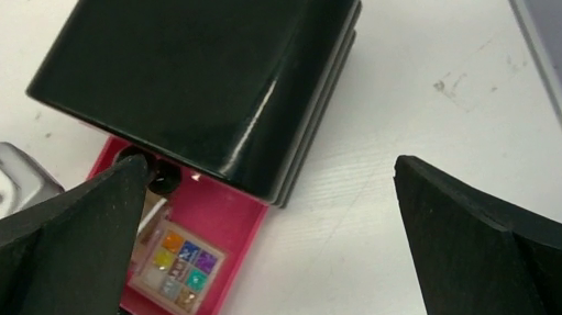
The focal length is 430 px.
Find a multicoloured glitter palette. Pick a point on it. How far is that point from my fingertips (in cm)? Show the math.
Where the fingertips would meet: at (267, 167), depth ~ 14.9 cm
Multicoloured glitter palette: at (178, 271), depth ~ 40.9 cm
Forward = object depth - fingertip depth = 40.9 - 14.9 = 26.0 cm
Right of the fingertips ~ -8.8 cm
Down from the fingertips ~ 14.0 cm
Distance = sqrt(forward**2 + right**2 + down**2) = sqrt(26.0**2 + (-8.8)**2 + 14.0**2) = 30.8 cm
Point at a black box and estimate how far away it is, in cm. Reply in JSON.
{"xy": [200, 47], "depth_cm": 29.0}
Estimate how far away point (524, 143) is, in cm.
42.8
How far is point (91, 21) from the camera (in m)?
0.30
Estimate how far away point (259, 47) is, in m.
0.29
